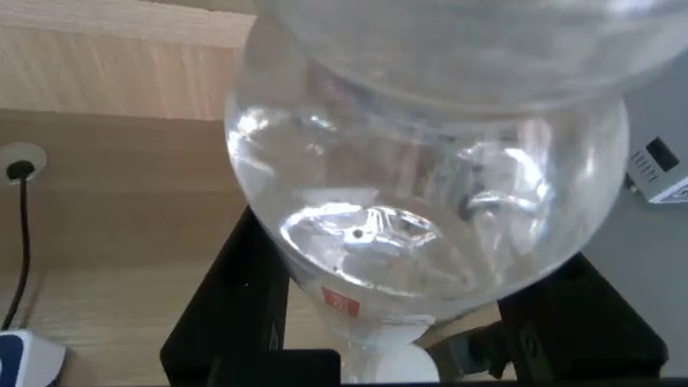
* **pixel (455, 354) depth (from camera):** 32.6 cm
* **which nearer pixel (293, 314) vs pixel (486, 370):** pixel (486, 370)
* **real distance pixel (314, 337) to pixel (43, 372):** 23.2 cm
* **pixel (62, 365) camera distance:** 33.4 cm
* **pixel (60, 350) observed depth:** 33.3 cm
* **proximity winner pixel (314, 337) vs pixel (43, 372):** pixel (43, 372)
